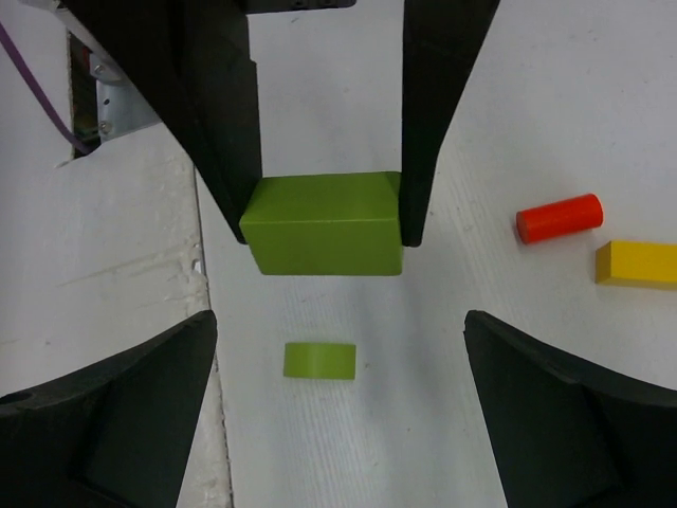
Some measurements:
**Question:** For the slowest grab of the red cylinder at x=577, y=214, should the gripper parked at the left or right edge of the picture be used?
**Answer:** Left.

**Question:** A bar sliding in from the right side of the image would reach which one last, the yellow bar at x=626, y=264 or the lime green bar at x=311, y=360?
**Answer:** The lime green bar.

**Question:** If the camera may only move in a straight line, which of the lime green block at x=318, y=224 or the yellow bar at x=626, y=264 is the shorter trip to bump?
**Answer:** The lime green block.

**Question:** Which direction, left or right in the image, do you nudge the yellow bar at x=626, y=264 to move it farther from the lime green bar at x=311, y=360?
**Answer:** Right.

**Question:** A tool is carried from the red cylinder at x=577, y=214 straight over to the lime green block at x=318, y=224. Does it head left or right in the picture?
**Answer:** Left.

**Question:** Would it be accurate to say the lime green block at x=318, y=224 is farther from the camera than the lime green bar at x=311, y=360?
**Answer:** No.

